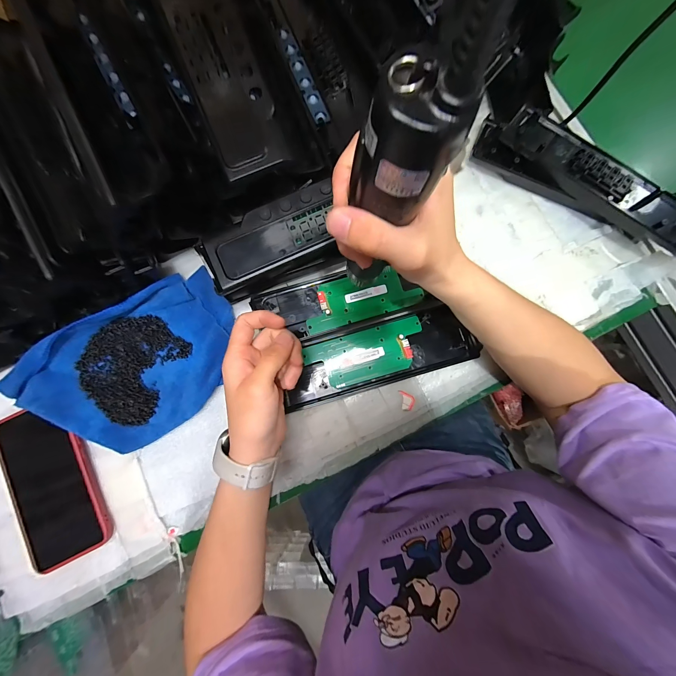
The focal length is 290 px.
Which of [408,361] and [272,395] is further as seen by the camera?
[408,361]

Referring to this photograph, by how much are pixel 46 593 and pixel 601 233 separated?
73.7cm

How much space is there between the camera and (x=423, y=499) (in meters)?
0.326

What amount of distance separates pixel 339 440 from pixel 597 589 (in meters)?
0.219

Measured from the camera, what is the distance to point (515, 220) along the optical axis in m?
0.359

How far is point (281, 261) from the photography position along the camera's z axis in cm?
28.8

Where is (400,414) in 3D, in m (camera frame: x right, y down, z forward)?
(0.071, 0.087, 0.331)

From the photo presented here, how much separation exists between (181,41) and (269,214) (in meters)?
0.163

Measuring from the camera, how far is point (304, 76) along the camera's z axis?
1.033 feet

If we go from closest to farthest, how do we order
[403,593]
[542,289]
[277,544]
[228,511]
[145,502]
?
[403,593] < [228,511] < [145,502] < [542,289] < [277,544]

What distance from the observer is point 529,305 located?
0.844ft

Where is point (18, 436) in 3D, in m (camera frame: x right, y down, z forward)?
(-0.359, 0.111, 0.328)

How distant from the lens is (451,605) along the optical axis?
0.686 ft

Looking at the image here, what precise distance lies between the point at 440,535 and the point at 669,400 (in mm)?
407

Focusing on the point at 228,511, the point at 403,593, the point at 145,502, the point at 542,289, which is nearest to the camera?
the point at 403,593

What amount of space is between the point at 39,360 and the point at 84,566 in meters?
0.219

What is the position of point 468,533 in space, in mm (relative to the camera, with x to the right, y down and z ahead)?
(111, 166, 247)

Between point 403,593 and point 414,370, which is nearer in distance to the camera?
point 403,593

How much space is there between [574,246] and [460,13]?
0.276 meters

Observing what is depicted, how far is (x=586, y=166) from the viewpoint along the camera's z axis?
34.4 centimetres

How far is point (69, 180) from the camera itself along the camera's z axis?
26.9 centimetres

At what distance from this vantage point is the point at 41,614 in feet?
0.982

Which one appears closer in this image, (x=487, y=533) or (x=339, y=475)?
(x=487, y=533)
